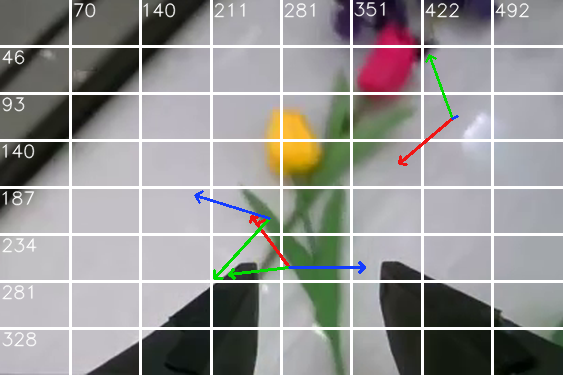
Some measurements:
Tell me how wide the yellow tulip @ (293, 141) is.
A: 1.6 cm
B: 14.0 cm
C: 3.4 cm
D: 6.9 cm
C
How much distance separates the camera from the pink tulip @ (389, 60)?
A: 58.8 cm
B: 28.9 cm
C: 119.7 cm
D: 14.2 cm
B
